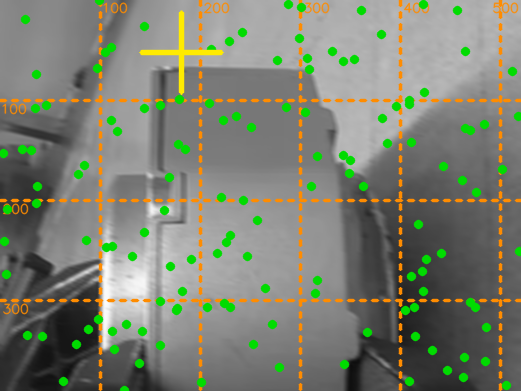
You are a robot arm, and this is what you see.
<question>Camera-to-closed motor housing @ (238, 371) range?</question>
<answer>about 0.090 meters</answer>
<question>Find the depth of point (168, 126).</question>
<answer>about 0.109 meters</answer>
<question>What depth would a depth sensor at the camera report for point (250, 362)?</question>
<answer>about 0.091 meters</answer>
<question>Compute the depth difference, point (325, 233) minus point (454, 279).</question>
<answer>about -0.040 meters</answer>
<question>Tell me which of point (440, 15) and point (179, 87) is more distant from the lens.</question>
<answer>point (440, 15)</answer>
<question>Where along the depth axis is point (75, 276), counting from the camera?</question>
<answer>about 0.153 meters</answer>
